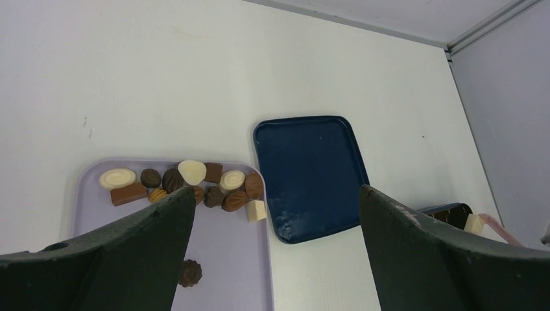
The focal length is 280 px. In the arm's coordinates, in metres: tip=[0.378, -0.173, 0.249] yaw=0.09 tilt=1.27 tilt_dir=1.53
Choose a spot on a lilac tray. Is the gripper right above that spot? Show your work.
Lilac tray: pixel (227, 247)
Going straight down, the gripper lands at: (202, 232)
Offset right in the image: about 0.034 m
Offset up in the image: about -0.018 m
Image right, in the arm's axes = (cos(yaw), sin(yaw)) = (cos(0.09), sin(0.09)) = (0.996, 0.090)
Image up, in the arm's axes = (-sin(yaw), cos(yaw)) = (-0.090, 0.996)
Move = offset right * image right + offset up * image up = 0.034 * (0.996, 0.090) + (-0.018) * (-0.090, 0.996) = (0.035, -0.015) m
Target = tip + move = (0.378, -0.173) + (0.035, -0.015) = (0.413, -0.188) m
Distance to move = sqrt(0.035^2 + (-0.015)^2) = 0.038 m
Lined up (within 0.02 m)? 0.038 >= 0.02, so no
